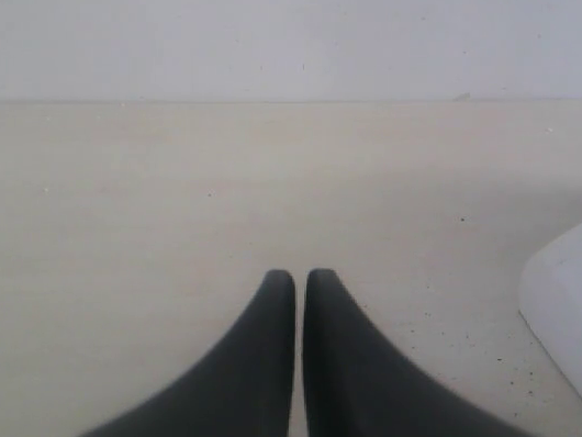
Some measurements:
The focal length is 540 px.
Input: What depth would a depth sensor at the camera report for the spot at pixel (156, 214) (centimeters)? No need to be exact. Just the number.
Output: 50
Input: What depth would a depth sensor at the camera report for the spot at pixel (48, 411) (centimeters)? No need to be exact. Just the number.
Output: 33
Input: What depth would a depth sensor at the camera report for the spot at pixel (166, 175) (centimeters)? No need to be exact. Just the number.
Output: 56
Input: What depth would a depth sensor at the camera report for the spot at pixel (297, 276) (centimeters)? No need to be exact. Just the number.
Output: 11
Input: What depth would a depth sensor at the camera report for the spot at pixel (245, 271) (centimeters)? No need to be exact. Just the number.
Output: 44
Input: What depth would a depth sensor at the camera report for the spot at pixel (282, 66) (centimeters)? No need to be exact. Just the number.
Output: 71
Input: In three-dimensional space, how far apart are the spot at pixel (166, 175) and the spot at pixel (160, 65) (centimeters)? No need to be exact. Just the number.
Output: 20
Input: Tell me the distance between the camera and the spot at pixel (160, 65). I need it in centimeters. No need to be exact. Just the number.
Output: 69
